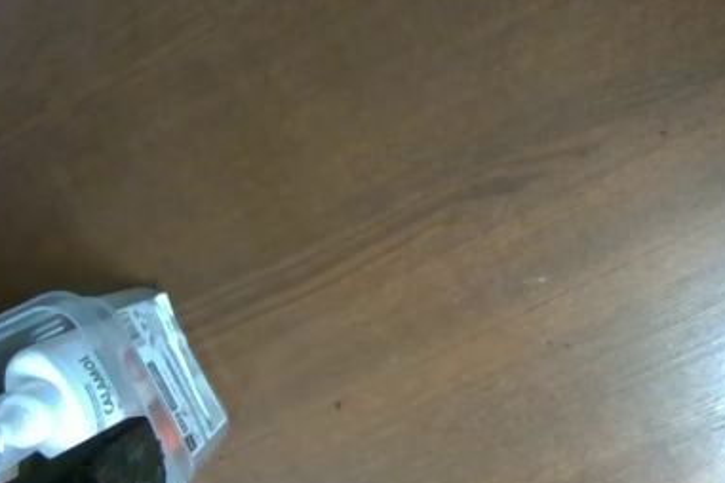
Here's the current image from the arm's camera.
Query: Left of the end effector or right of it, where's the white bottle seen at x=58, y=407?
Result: Left
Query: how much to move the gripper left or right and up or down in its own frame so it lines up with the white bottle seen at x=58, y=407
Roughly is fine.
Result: 0.20 m to the left / 0.14 m down
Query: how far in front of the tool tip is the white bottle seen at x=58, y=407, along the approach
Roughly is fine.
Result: 0.17 m
